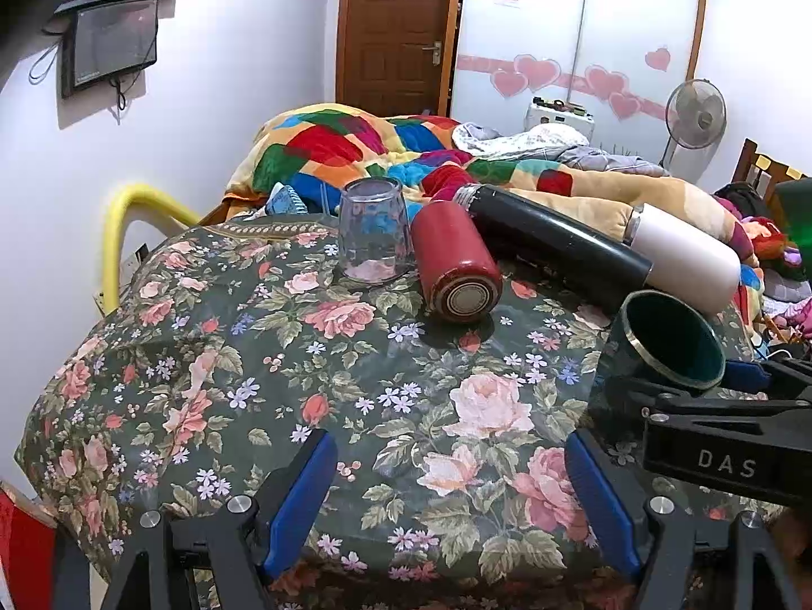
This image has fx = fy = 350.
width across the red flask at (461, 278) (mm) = 55
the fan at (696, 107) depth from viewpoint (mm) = 1097
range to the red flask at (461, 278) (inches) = 9.5
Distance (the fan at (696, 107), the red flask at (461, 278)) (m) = 1.877
